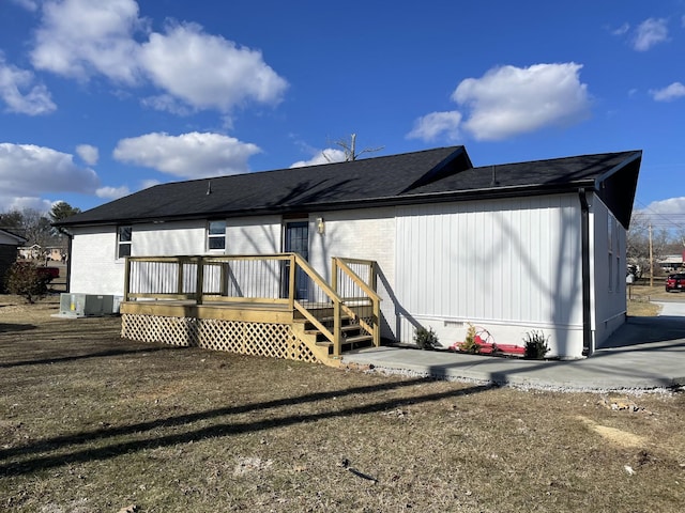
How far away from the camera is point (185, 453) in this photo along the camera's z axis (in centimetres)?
379

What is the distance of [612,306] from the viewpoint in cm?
1062

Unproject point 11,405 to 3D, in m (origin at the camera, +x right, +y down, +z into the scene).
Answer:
(-3.43, 1.54, 5.04)

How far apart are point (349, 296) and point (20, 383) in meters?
5.61

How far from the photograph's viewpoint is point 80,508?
288 centimetres

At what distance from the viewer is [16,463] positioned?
11.6 ft

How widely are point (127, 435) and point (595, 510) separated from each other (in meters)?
3.59

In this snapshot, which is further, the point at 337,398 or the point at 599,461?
the point at 337,398

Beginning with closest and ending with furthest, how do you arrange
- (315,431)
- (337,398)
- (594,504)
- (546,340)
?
(594,504)
(315,431)
(337,398)
(546,340)

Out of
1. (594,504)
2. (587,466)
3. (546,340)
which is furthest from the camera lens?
(546,340)

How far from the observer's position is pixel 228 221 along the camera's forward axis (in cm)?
1223

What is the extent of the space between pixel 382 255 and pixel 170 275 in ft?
21.1

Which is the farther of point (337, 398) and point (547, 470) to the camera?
point (337, 398)

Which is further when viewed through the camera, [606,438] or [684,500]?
[606,438]

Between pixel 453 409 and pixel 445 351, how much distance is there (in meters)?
3.65

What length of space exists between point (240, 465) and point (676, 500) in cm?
289

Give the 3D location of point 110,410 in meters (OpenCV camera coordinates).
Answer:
(-2.33, 1.55, 4.89)

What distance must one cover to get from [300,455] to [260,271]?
8.07 meters

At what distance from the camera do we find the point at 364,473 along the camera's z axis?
3459 mm

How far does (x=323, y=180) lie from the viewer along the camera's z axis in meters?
12.7

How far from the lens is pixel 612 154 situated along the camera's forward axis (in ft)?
32.0

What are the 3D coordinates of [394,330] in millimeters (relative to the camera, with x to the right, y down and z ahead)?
(1013, 1451, 9500)

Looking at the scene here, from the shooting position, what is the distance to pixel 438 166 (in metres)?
11.4
